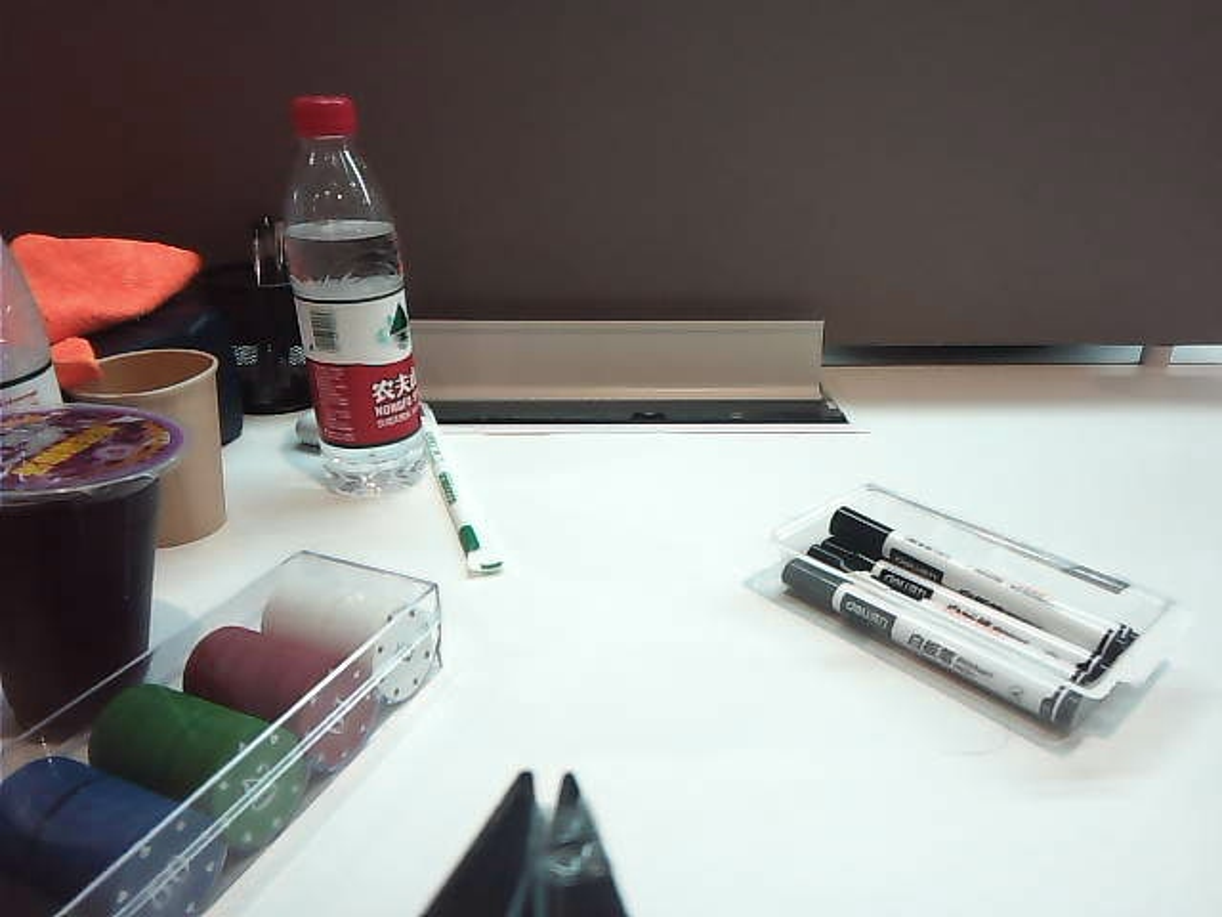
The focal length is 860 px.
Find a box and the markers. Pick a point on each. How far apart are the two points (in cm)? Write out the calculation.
Box: at (1144, 633), depth ≈ 36.3 cm
Markers: at (949, 608), depth ≈ 39.7 cm
Difference across the image ≈ 6.8 cm
Depth difference = 39.7 − 36.3 = 3.4 cm
Straight-line distance = √(difference across the image² + depth difference²) = √(6.8² + 3.4²) = 7.6 cm
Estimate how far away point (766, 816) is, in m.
0.308
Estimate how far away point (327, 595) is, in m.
0.363
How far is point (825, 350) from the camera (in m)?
0.784
